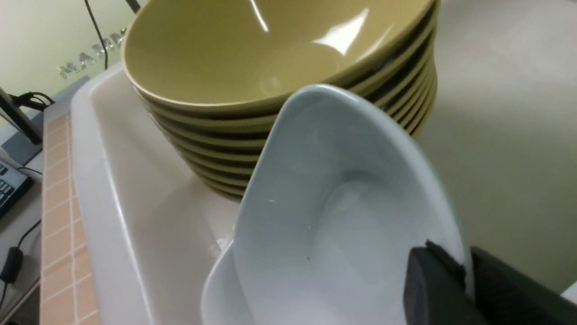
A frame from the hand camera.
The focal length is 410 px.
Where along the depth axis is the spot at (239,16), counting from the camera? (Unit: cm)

36.4 centimetres

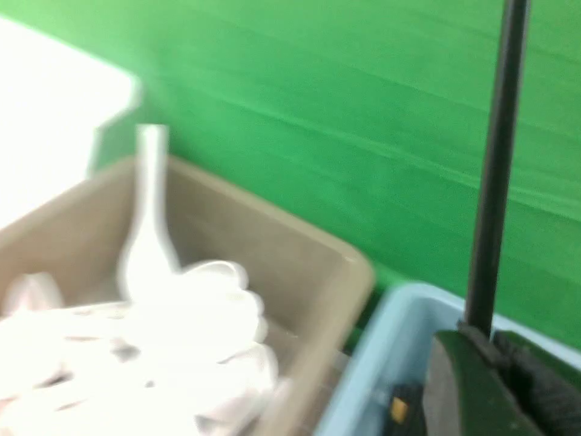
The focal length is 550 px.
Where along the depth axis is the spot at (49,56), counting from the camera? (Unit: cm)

44.7 centimetres

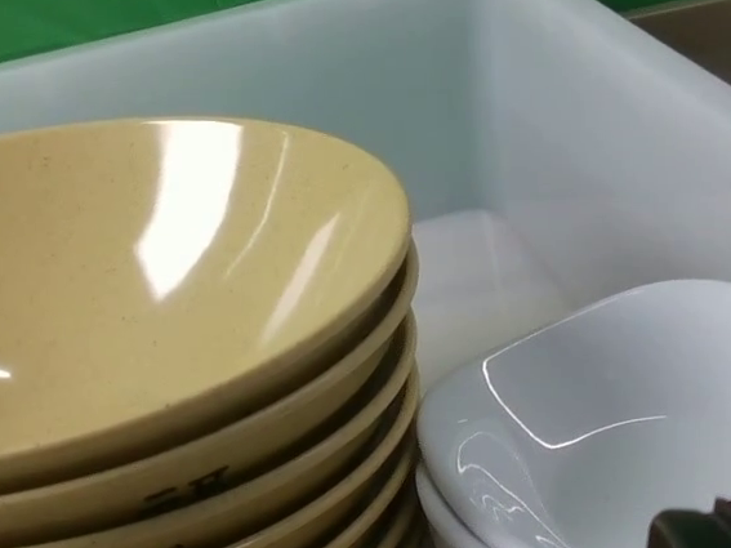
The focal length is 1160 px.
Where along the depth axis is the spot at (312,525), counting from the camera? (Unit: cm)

27.6 centimetres

